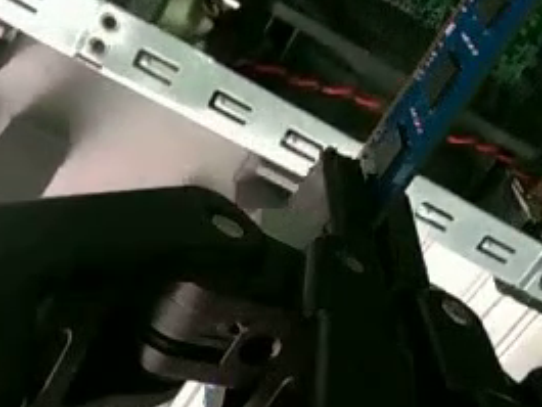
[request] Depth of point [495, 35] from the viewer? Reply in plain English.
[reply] The camera sees point [495, 35] at a depth of 0.137 meters.
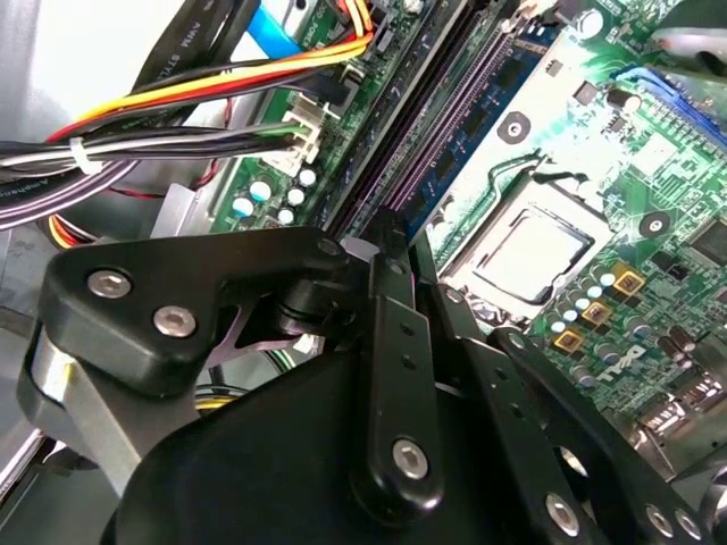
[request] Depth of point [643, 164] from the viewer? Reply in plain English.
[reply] The camera sees point [643, 164] at a depth of 0.168 meters.
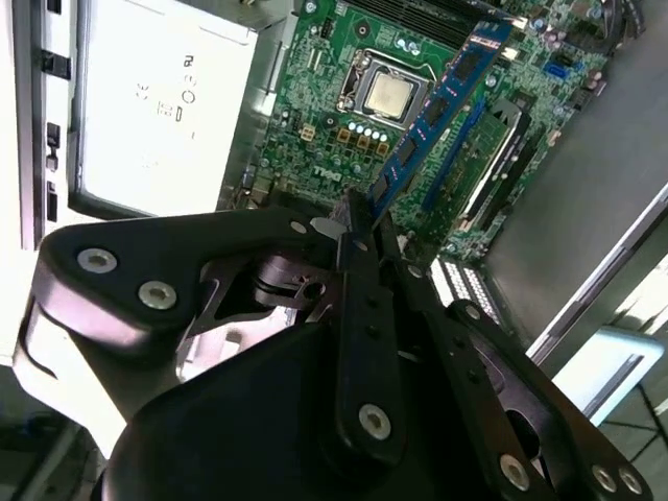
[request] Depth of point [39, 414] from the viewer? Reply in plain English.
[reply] The camera sees point [39, 414] at a depth of 1.935 meters.
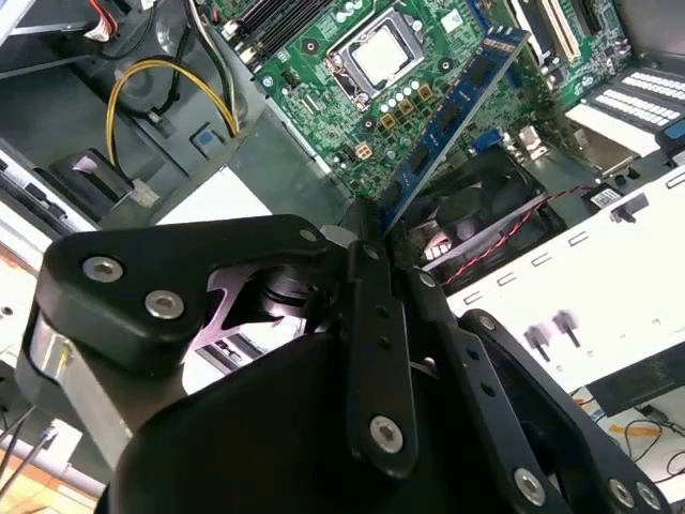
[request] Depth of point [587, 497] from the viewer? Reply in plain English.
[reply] The camera sees point [587, 497] at a depth of 0.076 meters.
